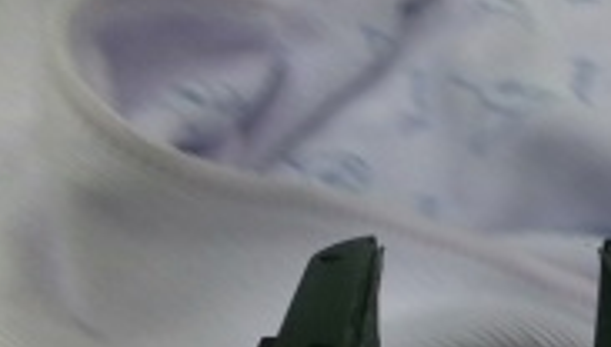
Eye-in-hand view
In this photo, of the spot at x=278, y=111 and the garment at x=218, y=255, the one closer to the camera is the garment at x=218, y=255.
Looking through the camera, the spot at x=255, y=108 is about 219 mm away.
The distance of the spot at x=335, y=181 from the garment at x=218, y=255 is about 56 mm.
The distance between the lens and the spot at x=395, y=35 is 231 mm.
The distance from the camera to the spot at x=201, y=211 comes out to 163 mm.
